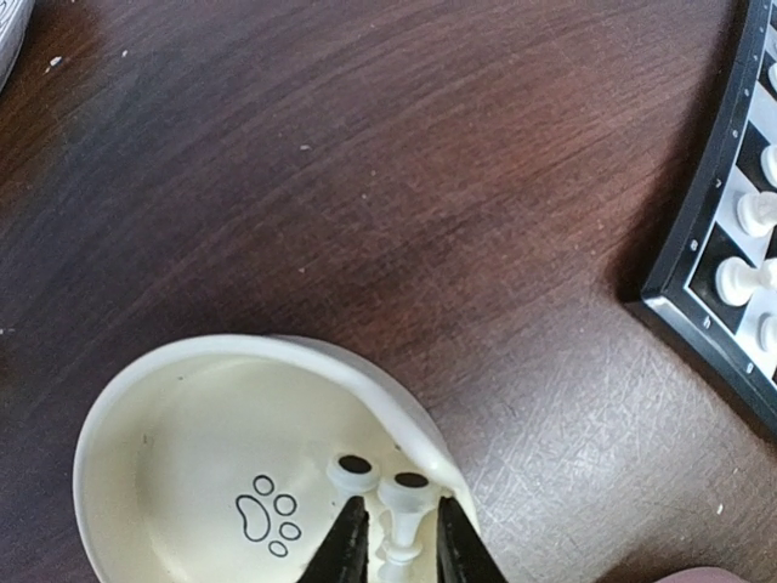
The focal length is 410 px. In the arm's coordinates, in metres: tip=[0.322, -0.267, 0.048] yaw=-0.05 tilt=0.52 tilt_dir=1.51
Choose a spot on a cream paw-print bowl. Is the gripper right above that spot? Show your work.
Cream paw-print bowl: pixel (209, 446)
Where the gripper would land: (403, 506)
Offset right in the picture ~ -0.064 m
Offset up in the picture ~ 0.007 m
Picture right, in the arm's axes = (cos(yaw), sin(yaw)) = (cos(-0.05), sin(-0.05)) = (0.999, -0.050)
Picture up, in the arm's axes = (-sin(yaw), cos(yaw)) = (0.050, 0.999)
Move = offset right * picture right + offset up * picture up = -0.064 * (0.999, -0.050) + 0.007 * (0.050, 0.999) = (-0.064, 0.010) m
New position = tip + move = (0.322, -0.267) + (-0.064, 0.010) = (0.258, -0.257) m
Distance to move = sqrt((-0.064)**2 + 0.010**2) = 0.065 m
Lined up (within 0.02 m)? 0.065 >= 0.02, so no
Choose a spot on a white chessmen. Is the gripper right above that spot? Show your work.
White chessmen: pixel (737, 279)
Where the gripper would land: (403, 506)
Offset right in the picture ~ 0.118 m
Offset up in the picture ~ 0.063 m
Picture right, in the arm's axes = (cos(yaw), sin(yaw)) = (cos(-0.05), sin(-0.05)) = (0.999, -0.050)
Picture up, in the arm's axes = (-sin(yaw), cos(yaw)) = (0.050, 0.999)
Move = offset right * picture right + offset up * picture up = 0.118 * (0.999, -0.050) + 0.063 * (0.050, 0.999) = (0.121, 0.057) m
New position = tip + move = (0.322, -0.267) + (0.121, 0.057) = (0.443, -0.210) m
Distance to move = sqrt(0.121**2 + 0.057**2) = 0.134 m
Lined up (within 0.02 m)? 0.134 >= 0.02, so no
